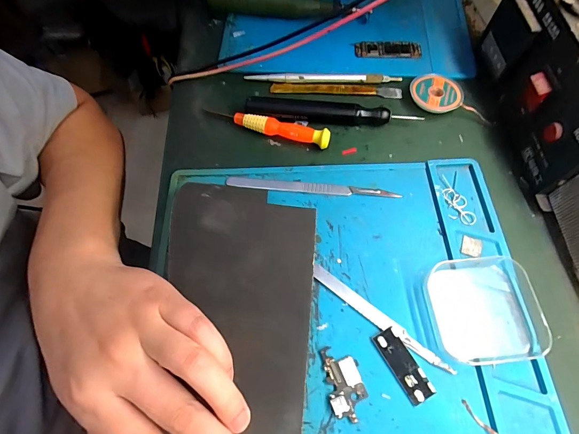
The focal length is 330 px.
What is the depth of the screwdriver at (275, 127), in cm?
28.0
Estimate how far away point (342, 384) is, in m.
0.198
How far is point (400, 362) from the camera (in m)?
0.201
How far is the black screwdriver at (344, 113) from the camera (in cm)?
28.3
